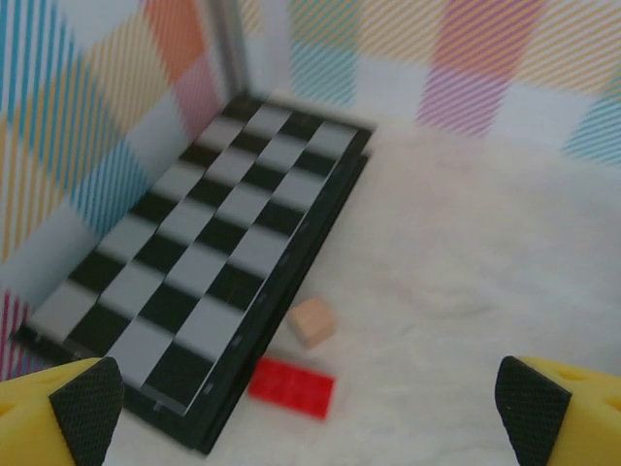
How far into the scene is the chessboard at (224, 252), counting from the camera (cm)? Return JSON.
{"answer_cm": 34.0}
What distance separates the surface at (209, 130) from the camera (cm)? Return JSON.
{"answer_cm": 43.7}
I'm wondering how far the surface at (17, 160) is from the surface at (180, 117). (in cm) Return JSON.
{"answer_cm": 20.9}
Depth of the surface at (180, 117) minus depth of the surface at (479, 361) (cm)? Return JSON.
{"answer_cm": 14.6}
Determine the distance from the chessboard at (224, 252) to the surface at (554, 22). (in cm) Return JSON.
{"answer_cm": 38.0}
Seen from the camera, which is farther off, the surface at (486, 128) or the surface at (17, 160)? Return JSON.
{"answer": "surface at (486, 128)"}
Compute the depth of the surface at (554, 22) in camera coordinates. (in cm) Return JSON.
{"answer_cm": 36.0}
